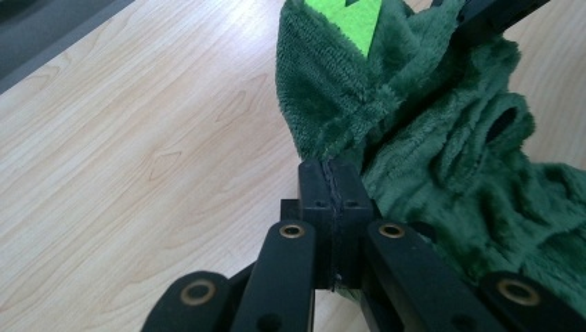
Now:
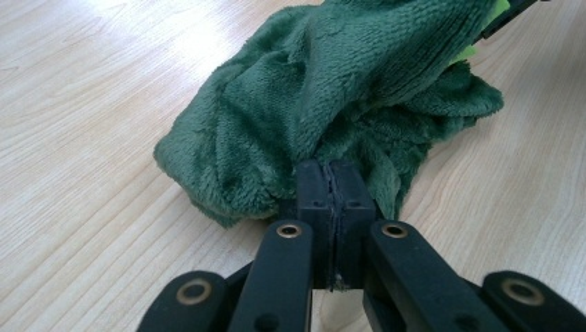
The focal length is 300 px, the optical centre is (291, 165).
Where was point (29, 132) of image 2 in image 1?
[210, 233]
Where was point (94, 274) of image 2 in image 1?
out of view
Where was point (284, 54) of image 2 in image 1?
moved
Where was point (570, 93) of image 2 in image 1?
out of view
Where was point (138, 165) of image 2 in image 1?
hidden
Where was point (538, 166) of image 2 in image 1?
out of view
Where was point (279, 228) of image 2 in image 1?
on the gripper
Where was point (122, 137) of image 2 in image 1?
hidden
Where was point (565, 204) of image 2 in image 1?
out of view
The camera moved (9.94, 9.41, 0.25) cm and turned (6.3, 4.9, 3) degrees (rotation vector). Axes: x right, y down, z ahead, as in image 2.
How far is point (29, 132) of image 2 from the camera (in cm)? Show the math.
In image 1: (210, 233)
Lens distortion: small
With the camera's turn undone = (210, 233) rotated by (-6.3, -4.9, -3) degrees = (183, 276)
Parallax in x = 183 - 29 = 154 px
Pixels from centre = 183 - 291 = -108 px
Depth = (focal length * move right - pixels from centre * move ahead) / parallax = (300 * 9.94 - (-108) * 0.25) / 154 = (2982 - (-27)) / 154 = 3009 / 154 = 19.5 cm
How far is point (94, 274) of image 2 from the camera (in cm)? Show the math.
In image 1: out of view, so can't triangulate
Estimated depth ≈ 14.6 cm
